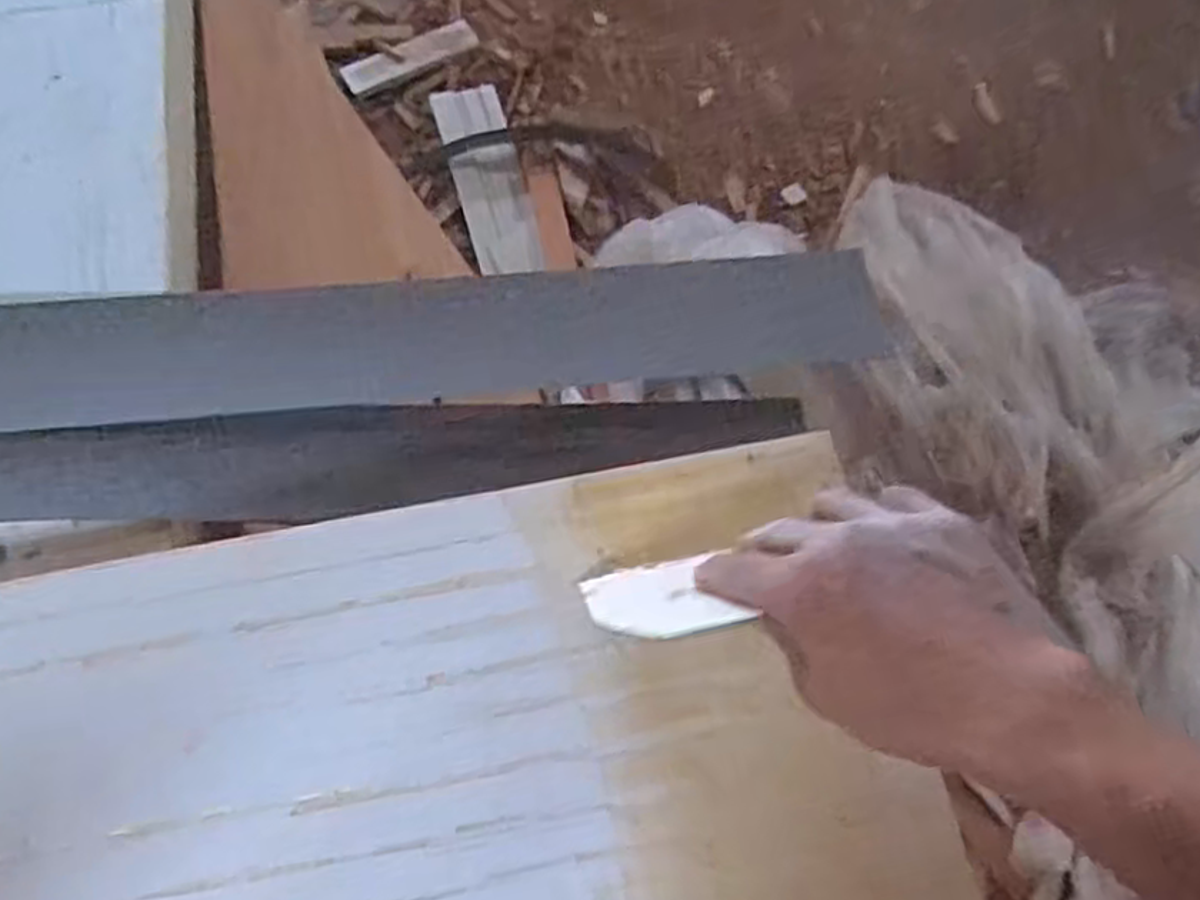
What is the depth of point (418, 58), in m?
1.685
